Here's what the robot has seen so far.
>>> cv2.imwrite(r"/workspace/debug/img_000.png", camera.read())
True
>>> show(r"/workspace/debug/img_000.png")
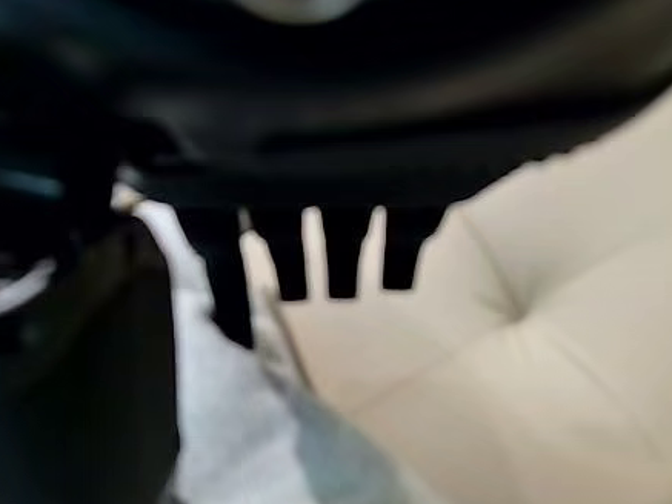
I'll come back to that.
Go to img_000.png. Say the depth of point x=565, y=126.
The camera is 0.063 meters from point x=565, y=126.
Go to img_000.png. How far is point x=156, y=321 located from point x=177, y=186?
approx 0.021 meters
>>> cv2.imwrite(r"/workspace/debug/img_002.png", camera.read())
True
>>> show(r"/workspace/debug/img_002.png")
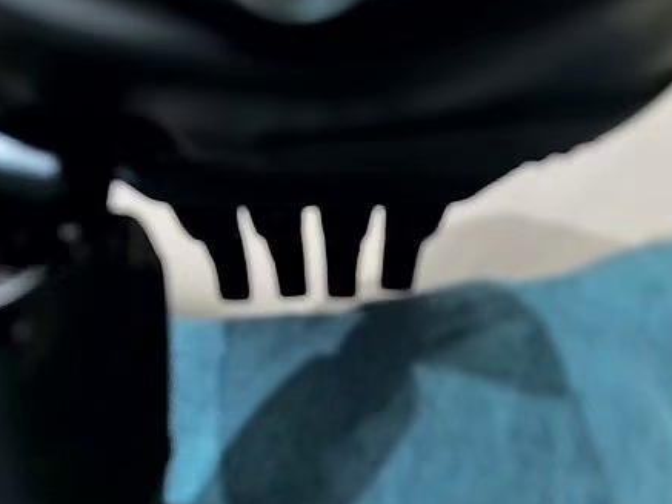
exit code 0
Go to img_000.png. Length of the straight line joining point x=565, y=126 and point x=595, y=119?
Around 0.004 meters, point to point.
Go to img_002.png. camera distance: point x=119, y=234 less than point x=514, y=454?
yes
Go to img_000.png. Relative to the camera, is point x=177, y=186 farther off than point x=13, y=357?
yes
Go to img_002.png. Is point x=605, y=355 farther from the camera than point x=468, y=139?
yes
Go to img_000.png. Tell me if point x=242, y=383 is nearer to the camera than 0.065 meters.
no
